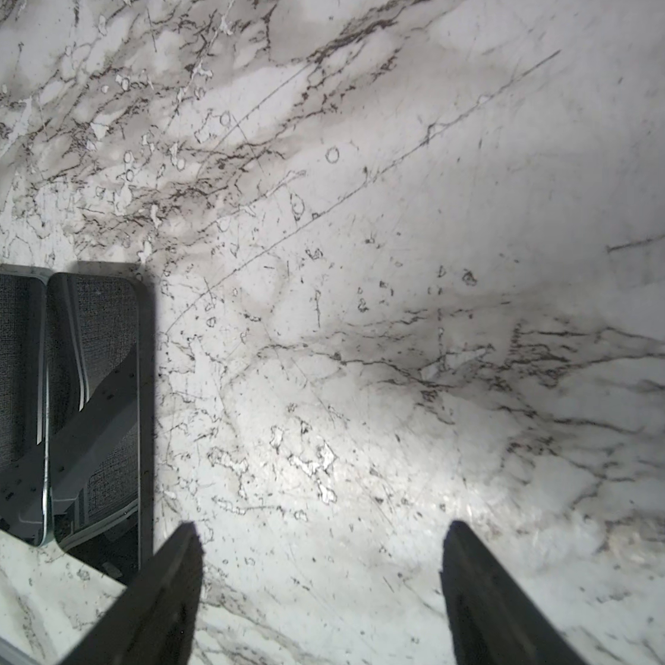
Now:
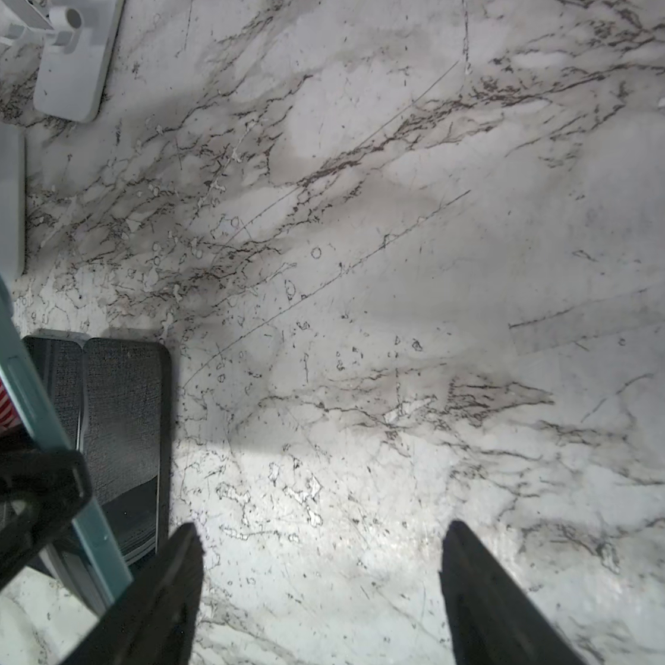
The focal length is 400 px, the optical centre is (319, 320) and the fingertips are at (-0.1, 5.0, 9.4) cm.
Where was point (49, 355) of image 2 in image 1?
[9, 294]
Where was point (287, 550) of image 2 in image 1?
[293, 529]
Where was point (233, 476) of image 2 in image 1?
[227, 441]
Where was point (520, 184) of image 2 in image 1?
[640, 35]
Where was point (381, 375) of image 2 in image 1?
[417, 318]
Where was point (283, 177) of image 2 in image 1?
[288, 51]
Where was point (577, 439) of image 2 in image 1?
out of view
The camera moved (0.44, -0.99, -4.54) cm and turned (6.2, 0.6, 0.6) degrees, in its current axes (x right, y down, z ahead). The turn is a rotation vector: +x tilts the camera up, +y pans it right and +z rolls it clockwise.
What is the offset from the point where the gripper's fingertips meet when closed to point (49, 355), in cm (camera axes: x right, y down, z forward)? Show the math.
Match in image 1: (9, 294)
Lens distortion: small
Corrected for the turn = (9, 294) rotated by (-6.2, -0.6, -0.6) degrees = (2, 341)
Disparity in x = 2 − 49 = -47 px
Pixels from centre = 2 − 319 = -317 px
Depth = (focal length × move right − pixels from centre × move ahead) ÷ disparity = (400 × 0.44 − (-317) × (-4.54)) ÷ (-47) = (176 − 1439.18) ÷ (-47) = -1263.18 ÷ (-47) = 26.9 cm
Right of the camera = (x − centre x) × depth ÷ focal length = (49 − 319) × 26.9 ÷ 400 = -18.2 cm
Down from the camera = (y − centre y) × depth ÷ focal length = (355 − 320) × 26.9 ÷ 400 = 2.4 cm
From the fingertips = (right, down, depth) − fingertips = (-18.2, 2.4, 26.9) − (-0.1, 5.0, 9.4) = (-18.1, -2.6, 17.5) cm
Would closing now pinch that exact spot? no
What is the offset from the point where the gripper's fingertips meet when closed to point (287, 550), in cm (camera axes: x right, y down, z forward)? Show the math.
Match in image 1: (293, 529)
Lens distortion: small, but non-square pixels can throw off triangulation
Depth ≈ 20.3 cm
Right of the camera ≈ -1.6 cm
Down from the camera ≈ 10.9 cm
From the fingertips = (right, down, depth) − fingertips = (-1.6, 10.9, 20.3) − (-0.1, 5.0, 9.4) = (-1.5, 5.9, 10.9) cm
Would closing now pinch that exact spot? no
